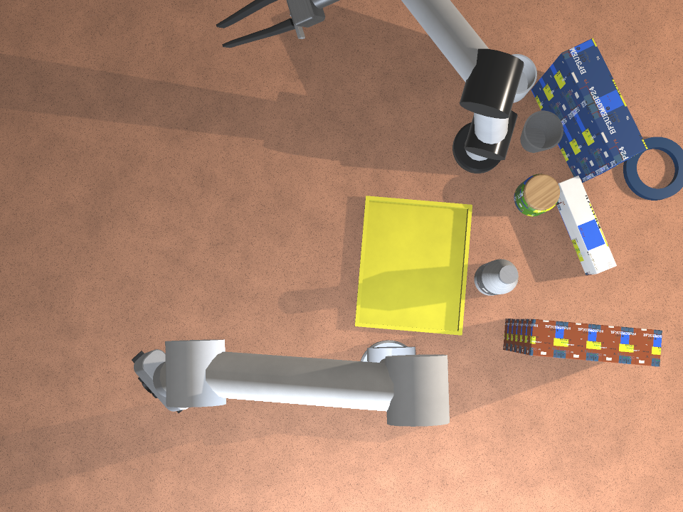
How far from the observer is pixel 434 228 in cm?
208.0

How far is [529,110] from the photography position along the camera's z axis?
2.094 m

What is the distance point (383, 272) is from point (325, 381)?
0.601 metres

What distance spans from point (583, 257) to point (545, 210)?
12.0cm

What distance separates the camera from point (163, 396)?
1.694m

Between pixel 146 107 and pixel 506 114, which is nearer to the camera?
pixel 506 114

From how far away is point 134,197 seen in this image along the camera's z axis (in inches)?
82.16

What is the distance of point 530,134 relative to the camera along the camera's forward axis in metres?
2.088

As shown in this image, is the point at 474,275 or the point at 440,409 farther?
the point at 474,275

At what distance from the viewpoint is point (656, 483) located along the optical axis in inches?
81.00

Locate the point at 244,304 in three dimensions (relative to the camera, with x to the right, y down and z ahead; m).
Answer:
(-0.177, 0.089, 2.076)

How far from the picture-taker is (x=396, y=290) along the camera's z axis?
2.074 m

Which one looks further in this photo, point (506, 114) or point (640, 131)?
point (640, 131)

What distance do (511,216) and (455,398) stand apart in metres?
0.348

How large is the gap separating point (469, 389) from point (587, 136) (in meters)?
0.508

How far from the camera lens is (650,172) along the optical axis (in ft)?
6.849

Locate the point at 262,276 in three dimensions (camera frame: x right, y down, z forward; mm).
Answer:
(-144, 38, 2079)
